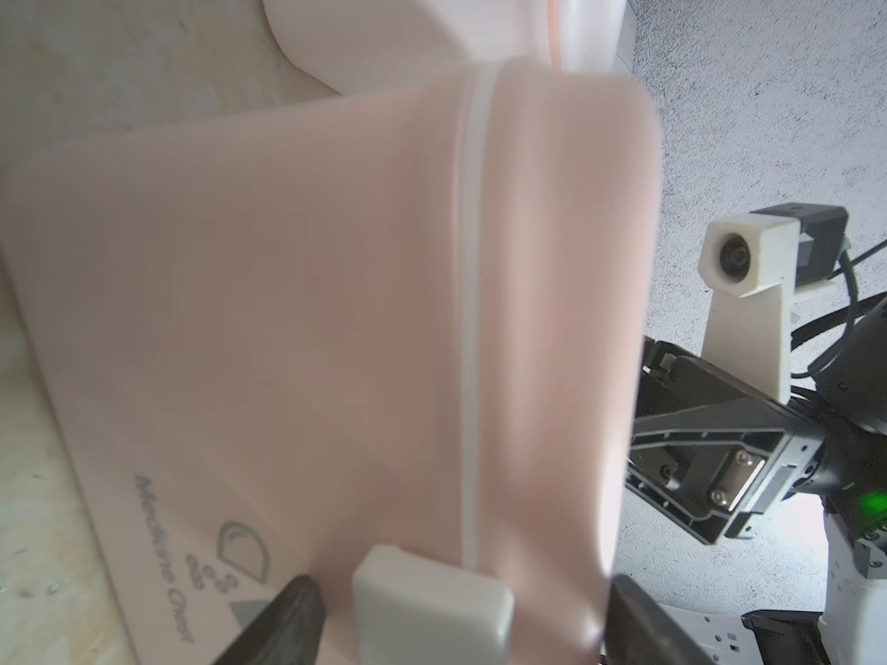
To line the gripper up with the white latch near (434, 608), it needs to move 0.3 centimeters to the left.
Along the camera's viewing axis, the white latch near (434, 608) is 7.0 centimeters out.
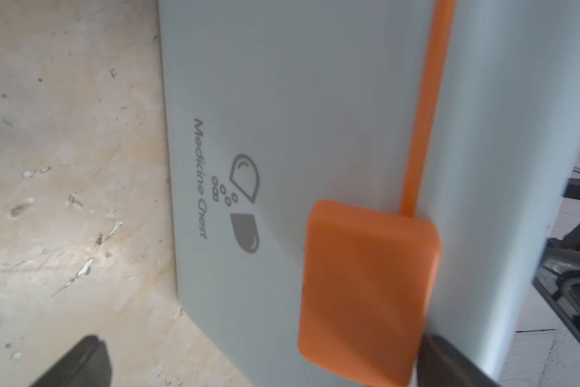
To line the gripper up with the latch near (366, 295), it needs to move 2.9 centimeters to the right.
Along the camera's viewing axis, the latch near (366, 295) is 8.7 centimeters out.
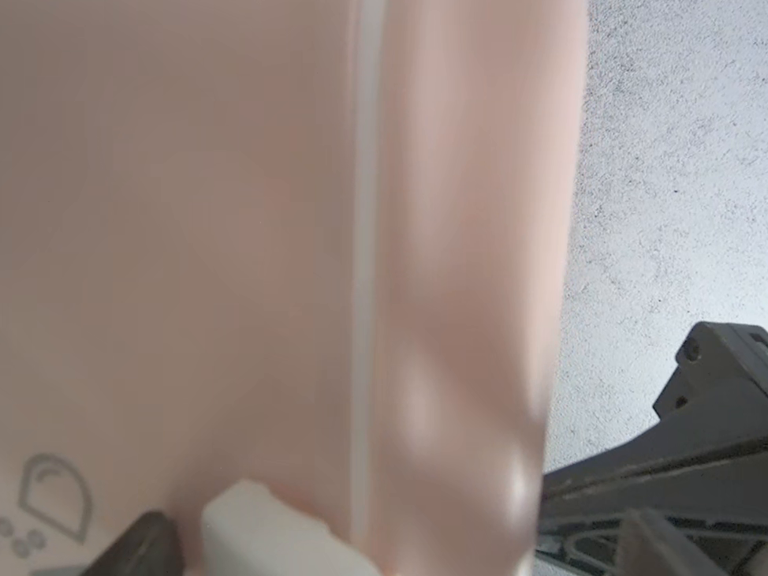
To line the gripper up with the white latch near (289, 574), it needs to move 1.3 centimeters to the left.
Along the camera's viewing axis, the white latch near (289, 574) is 7.4 centimeters out.
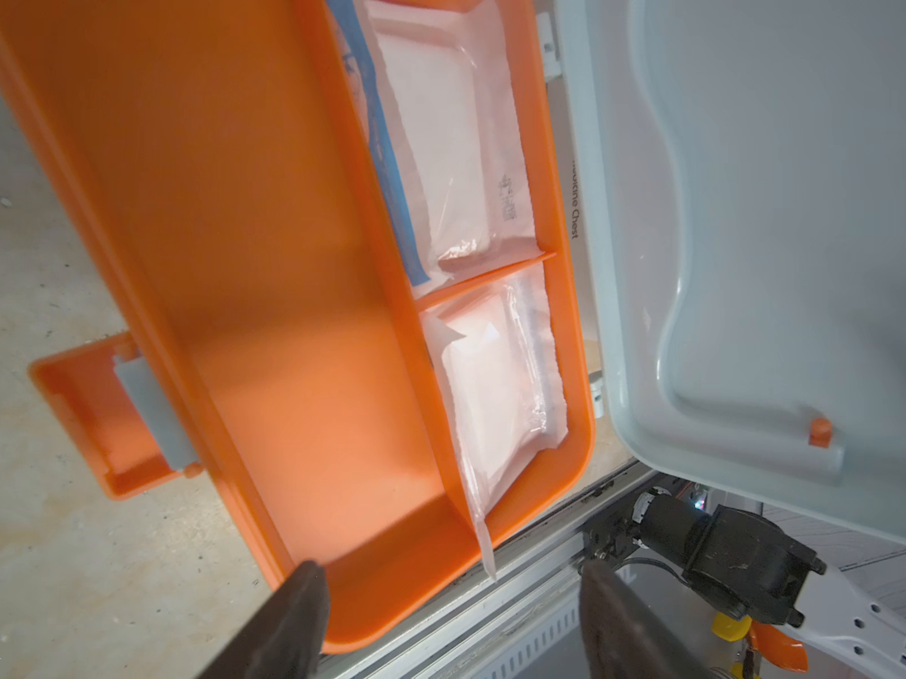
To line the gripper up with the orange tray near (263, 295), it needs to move 6.3 centimeters to the left.
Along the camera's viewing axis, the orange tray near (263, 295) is 13.5 centimeters out.
